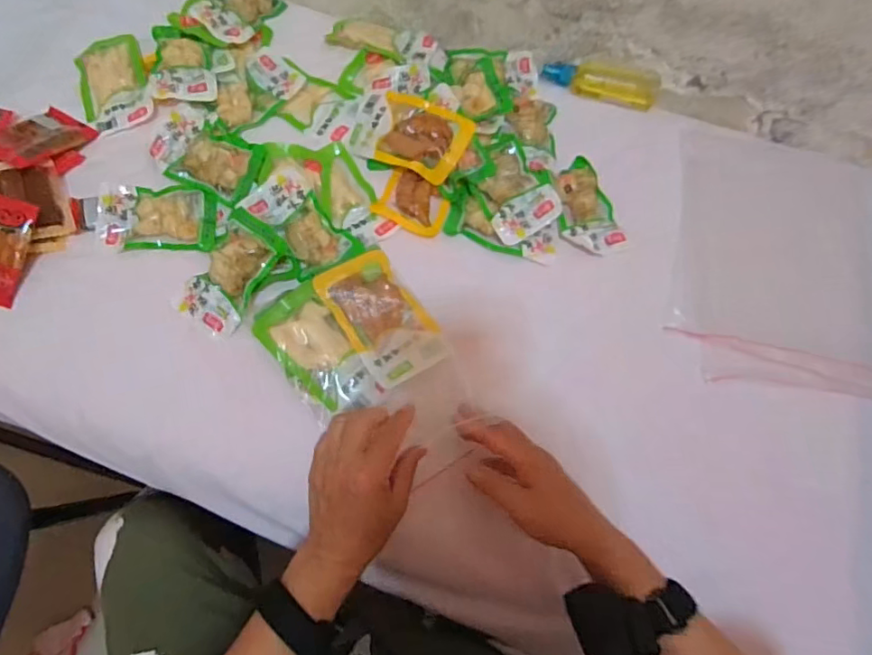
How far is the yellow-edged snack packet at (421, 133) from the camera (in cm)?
62.5
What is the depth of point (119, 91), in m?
0.659
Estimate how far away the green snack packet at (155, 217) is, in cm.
59.2
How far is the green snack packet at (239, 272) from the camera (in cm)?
56.0
